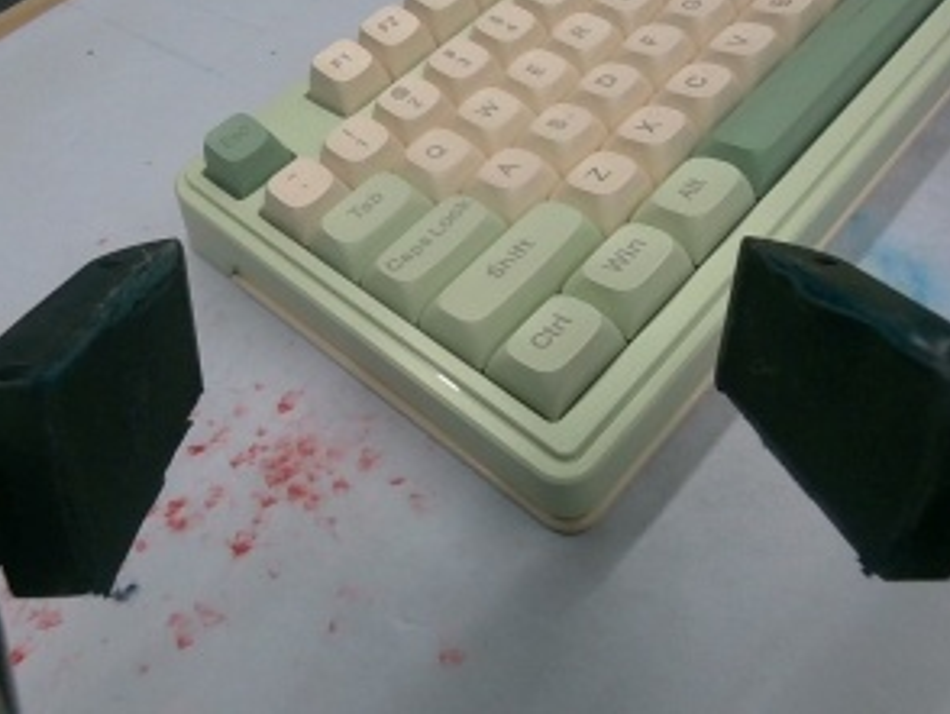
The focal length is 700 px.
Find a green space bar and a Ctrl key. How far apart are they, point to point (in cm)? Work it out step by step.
Green space bar: pixel (767, 130), depth ≈ 15.4 cm
Ctrl key: pixel (563, 347), depth ≈ 13.1 cm
Difference across the image ≈ 6.8 cm
Depth difference = 15.4 - 13.1 = 2.3 cm
Total distance = sqrt(difference across the image^2 + depth difference^2) = sqrt(6.8^2 + 2.3^2) = 7.2 cm
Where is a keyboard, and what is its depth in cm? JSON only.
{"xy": [612, 105], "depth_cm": 16.9}
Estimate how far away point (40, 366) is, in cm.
7.0
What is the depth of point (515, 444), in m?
0.13
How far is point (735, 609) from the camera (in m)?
0.12
